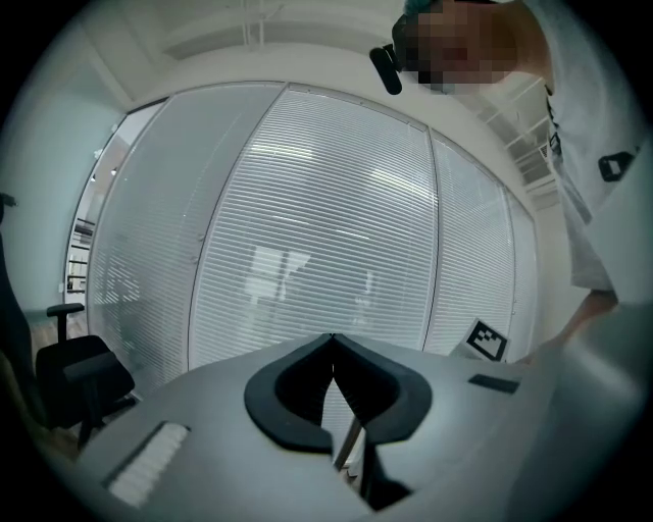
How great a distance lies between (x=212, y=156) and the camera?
0.585m

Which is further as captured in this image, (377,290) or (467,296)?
(467,296)

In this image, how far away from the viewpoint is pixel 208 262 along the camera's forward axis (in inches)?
21.71

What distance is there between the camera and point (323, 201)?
657mm

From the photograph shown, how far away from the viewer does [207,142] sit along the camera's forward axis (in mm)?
588

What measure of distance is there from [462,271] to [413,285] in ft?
1.286

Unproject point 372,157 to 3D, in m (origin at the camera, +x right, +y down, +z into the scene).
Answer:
(0.245, -0.557, 0.731)

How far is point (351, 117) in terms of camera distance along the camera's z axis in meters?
0.752

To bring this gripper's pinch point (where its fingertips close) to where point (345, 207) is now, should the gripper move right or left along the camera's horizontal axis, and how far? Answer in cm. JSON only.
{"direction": "right", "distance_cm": 7.1}

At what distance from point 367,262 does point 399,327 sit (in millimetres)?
345

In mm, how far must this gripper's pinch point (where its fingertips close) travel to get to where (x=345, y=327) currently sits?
556

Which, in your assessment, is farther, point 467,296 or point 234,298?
point 467,296

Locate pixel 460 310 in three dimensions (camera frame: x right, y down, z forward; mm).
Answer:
(775, 299, 710)

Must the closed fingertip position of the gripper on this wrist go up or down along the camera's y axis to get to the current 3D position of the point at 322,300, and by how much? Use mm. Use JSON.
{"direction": "down", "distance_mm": 112}

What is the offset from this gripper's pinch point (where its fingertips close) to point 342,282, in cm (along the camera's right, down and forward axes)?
(5.2, 4.4, 52.0)

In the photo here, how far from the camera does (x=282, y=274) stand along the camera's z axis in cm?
59.7

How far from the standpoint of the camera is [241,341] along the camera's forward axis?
540 mm

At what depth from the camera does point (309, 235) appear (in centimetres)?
63.1

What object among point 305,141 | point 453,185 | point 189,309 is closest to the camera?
point 189,309

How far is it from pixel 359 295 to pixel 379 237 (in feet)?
0.908

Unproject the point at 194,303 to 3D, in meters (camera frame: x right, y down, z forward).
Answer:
(-0.559, 0.184, 0.513)

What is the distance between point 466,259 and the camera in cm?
75.4

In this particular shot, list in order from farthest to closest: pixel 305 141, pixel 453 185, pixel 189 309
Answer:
pixel 453 185
pixel 305 141
pixel 189 309

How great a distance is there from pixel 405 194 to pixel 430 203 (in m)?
0.172

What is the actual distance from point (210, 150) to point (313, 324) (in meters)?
1.005

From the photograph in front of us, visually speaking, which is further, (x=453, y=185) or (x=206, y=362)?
(x=453, y=185)

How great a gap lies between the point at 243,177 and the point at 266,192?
14.5 cm
